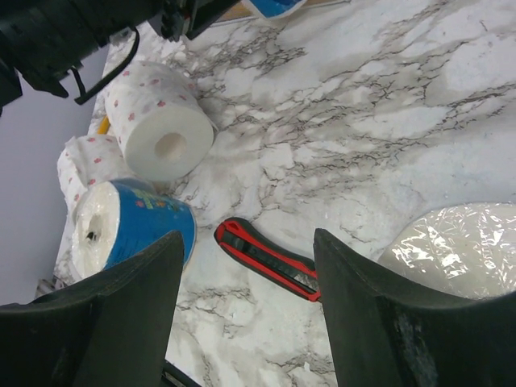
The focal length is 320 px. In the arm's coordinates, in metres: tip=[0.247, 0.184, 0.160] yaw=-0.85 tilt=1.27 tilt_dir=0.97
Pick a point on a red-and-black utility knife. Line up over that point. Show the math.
Red-and-black utility knife: pixel (291, 270)
Going straight down, the gripper lands at: (366, 261)
Offset right in the image ≈ -0.064 m
Offset up in the image ≈ -0.005 m
Image right, in the arm's axes = (cos(yaw), sin(yaw)) = (cos(-0.85), sin(-0.85)) = (0.660, -0.751)
Image up, in the arm's axes = (-sin(yaw), cos(yaw)) = (0.751, 0.660)
Move = offset right × image right + offset up × image up = -0.064 × (0.660, -0.751) + (-0.005) × (0.751, 0.660) = (-0.046, 0.045) m
New position = tip + move = (0.247, 0.184) + (-0.046, 0.045) = (0.201, 0.229) m
Distance to move = √((-0.046)² + 0.045²) = 0.064 m
Lined up already (within 0.02 m)? 0.064 ≥ 0.02, so no
